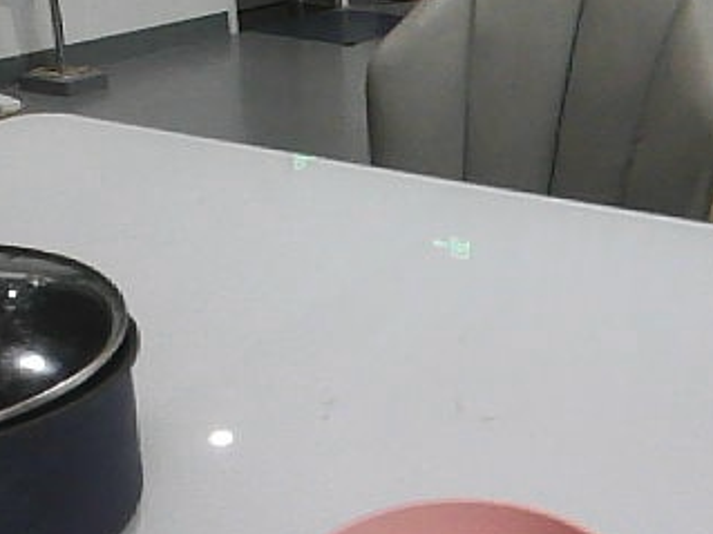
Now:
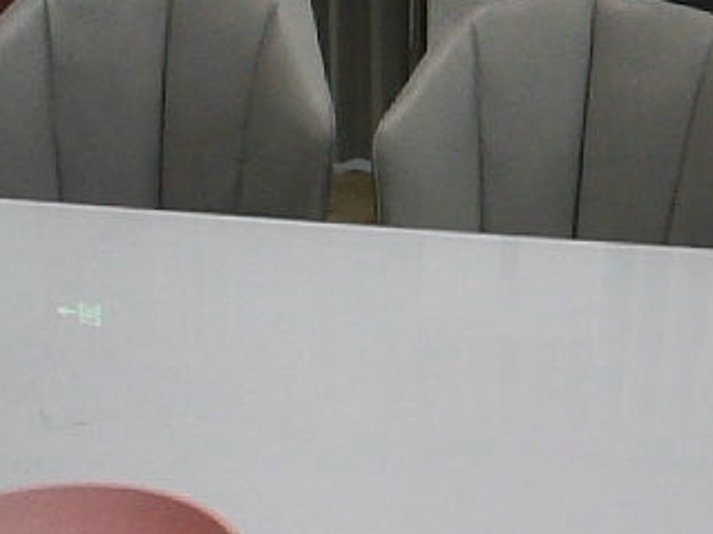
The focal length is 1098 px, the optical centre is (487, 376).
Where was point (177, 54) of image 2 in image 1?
[587, 33]
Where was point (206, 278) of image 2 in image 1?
[602, 278]
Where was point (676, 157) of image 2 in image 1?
out of view
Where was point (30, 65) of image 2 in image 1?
[453, 39]
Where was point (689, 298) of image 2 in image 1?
out of view
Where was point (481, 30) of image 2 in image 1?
out of view
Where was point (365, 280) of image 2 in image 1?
out of view
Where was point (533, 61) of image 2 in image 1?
out of view
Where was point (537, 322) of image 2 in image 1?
out of view
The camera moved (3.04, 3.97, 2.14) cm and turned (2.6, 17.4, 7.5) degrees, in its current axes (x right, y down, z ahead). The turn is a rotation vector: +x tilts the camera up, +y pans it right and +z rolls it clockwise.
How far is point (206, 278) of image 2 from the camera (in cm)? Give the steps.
In image 1: (602, 278)
Lens distortion: small
With the camera's turn undone = (602, 278) rotated by (-2.6, -17.4, -7.5) degrees = (255, 335)
Parallax in y = 335 - 278 = 57 px
Pixels from centre = 335 - 376 = -41 px
Depth = (focal length · move down - pixels from centre · move ahead) / parallax = (1098 · 3.97 - (-41) · 2.14) / 57 = (4359.06 - (-87.74)) / 57 = 4446.8 / 57 = 78.0 cm
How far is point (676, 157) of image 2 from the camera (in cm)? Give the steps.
In image 1: out of view, so can't triangulate
Depth by eye ≈ 130.0 cm
